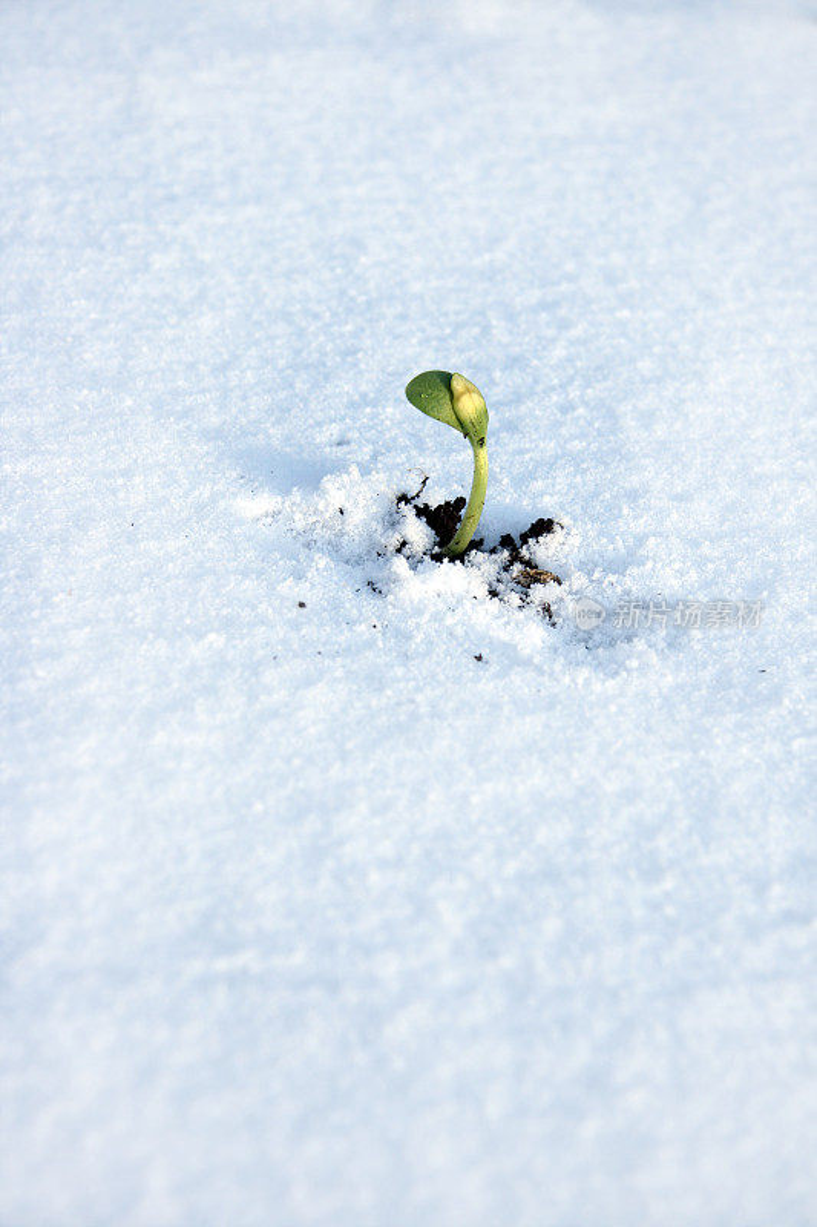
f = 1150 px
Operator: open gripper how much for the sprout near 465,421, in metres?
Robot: My estimate is 0.023 metres.
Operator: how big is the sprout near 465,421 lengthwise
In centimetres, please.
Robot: Roughly 5.7 centimetres at its longest.
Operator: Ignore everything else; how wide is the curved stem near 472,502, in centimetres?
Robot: About 0.6 centimetres, judging by the image.
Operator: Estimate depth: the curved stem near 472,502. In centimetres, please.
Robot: I'd estimate 39.9 centimetres.
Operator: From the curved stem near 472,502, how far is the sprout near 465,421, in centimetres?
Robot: I get 3.8 centimetres.
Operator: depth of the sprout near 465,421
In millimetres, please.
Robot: The depth is 370 millimetres.
